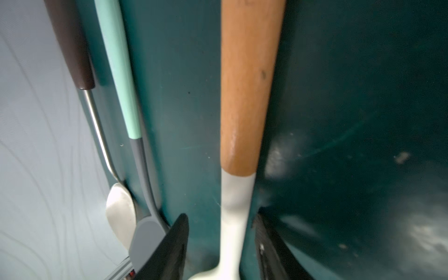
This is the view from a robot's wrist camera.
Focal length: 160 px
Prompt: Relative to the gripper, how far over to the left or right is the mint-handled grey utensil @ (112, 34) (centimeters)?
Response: Looks like 7.5 cm left.

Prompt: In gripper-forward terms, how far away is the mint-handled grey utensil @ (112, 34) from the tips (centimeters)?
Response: The mint-handled grey utensil @ (112, 34) is 6.4 cm ahead.

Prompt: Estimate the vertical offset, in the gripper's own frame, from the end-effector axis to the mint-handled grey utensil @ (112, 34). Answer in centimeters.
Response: Around 9.7 cm up, I think.

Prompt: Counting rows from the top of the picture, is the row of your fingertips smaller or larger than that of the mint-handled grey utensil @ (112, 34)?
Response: The row number is larger for the fingertips.

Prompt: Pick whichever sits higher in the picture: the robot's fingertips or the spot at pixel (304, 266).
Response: The robot's fingertips are higher in the picture.

